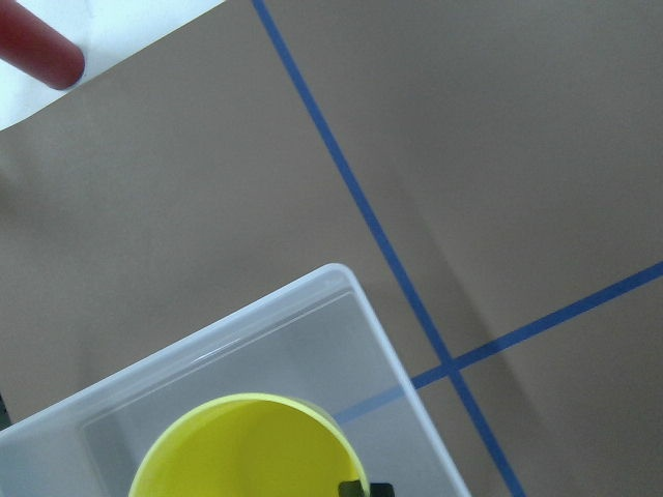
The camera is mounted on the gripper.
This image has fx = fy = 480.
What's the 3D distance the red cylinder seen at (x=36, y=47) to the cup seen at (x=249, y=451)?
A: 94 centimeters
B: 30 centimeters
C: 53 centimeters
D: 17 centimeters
C
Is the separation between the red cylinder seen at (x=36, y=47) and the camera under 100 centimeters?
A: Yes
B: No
A
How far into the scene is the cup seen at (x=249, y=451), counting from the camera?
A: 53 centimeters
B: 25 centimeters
B
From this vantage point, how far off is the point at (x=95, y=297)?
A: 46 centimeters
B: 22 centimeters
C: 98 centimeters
A
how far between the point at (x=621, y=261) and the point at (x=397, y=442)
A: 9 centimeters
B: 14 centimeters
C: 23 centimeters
C
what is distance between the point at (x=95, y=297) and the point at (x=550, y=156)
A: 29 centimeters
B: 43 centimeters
B
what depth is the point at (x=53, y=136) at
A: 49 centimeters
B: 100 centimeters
A
